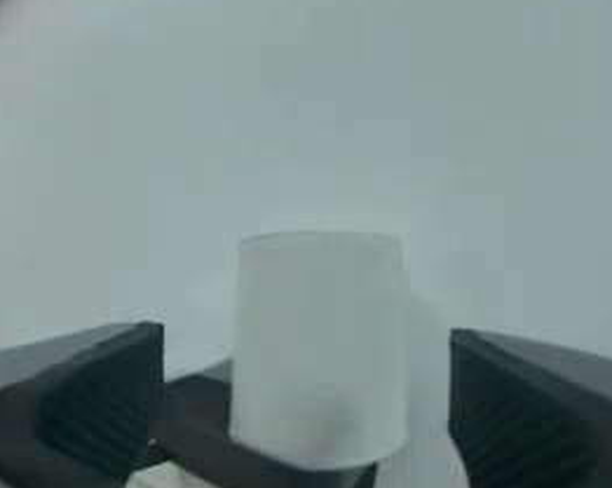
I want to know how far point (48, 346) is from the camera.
Depth: 2.7 in.
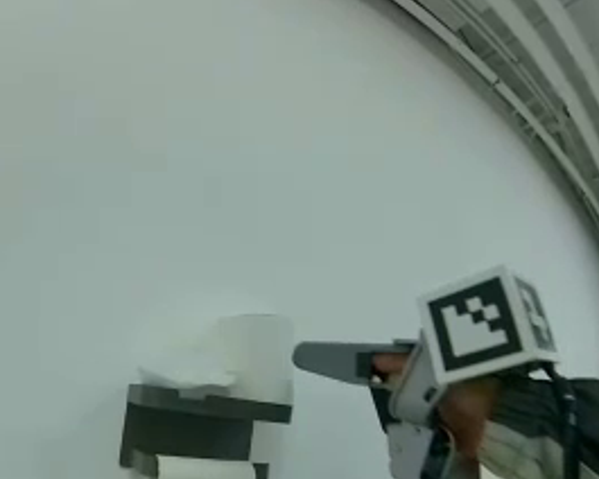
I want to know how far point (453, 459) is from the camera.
Depth: 8.2 in.
